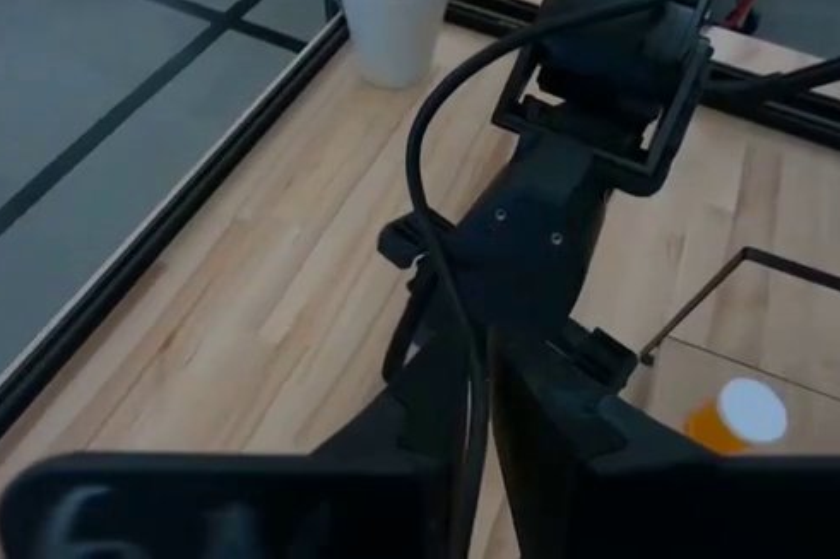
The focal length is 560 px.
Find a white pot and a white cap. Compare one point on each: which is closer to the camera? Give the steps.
White pot: at (397, 21), depth ~ 60.3 cm
White cap: at (750, 406), depth ~ 38.5 cm
Depths: 38.5 < 60.3
Answer: white cap
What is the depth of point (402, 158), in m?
0.636
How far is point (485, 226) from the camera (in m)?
0.234
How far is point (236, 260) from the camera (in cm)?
54.6
